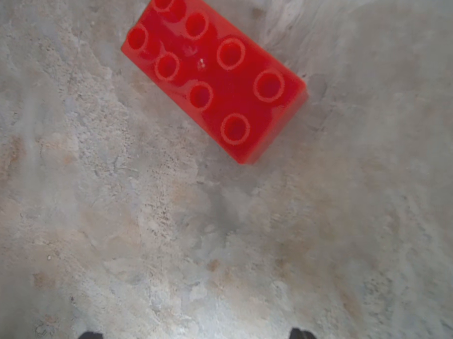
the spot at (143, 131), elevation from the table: 0.0 cm
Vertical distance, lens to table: 12.8 cm
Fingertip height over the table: 3.9 cm
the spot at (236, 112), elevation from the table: 2.3 cm
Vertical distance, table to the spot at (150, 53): 2.1 cm
